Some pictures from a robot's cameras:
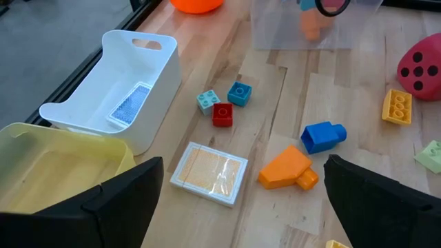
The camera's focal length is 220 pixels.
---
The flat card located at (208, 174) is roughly 6.7 cm across.
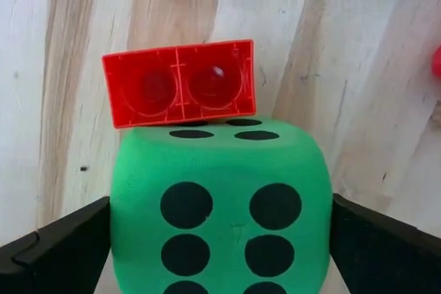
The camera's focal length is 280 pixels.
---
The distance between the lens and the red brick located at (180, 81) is 11.5 cm.
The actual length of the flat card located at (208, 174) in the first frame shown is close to 9.5 cm.
